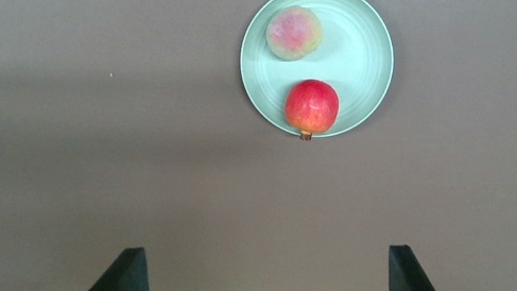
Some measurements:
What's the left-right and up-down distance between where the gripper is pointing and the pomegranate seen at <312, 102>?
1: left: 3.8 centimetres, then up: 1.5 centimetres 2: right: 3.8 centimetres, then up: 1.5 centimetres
2
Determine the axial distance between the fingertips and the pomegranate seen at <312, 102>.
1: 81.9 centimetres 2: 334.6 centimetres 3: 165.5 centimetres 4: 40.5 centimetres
4
